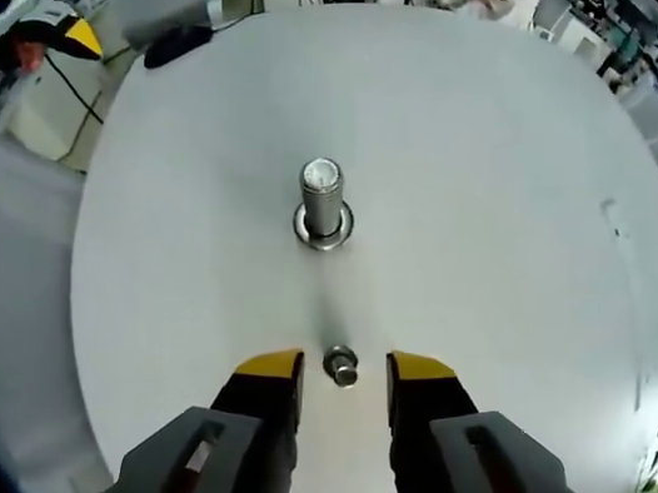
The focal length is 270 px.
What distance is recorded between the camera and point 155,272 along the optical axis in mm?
166

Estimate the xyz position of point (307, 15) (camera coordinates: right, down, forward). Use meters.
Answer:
(-0.036, -0.347, 0.286)

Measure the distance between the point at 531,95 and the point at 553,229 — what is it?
216mm

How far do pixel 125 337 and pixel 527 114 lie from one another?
1.520ft

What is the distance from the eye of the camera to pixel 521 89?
24.3cm

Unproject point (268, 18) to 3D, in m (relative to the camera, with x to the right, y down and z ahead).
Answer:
(-0.096, -0.350, 0.287)

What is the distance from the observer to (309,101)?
0.708ft

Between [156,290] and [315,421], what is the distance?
14.0 cm

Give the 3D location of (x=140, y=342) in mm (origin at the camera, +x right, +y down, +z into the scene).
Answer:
(-138, 71, 149)

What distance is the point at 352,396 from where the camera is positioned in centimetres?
14.3

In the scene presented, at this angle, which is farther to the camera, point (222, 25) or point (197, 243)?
point (222, 25)

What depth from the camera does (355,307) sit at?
160mm

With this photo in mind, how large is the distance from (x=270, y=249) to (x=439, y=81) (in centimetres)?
24.9

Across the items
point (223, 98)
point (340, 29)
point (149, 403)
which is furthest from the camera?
point (340, 29)

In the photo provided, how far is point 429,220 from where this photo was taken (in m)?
0.179

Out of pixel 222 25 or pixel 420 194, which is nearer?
pixel 420 194

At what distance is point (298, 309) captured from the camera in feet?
0.524

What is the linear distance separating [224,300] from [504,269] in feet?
0.656

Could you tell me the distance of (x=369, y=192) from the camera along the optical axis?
7.30 inches

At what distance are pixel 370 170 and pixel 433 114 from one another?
0.097 metres

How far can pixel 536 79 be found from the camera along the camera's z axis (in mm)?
260

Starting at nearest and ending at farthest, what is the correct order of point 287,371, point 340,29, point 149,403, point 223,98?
point 287,371 → point 149,403 → point 223,98 → point 340,29

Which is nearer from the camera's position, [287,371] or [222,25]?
[287,371]
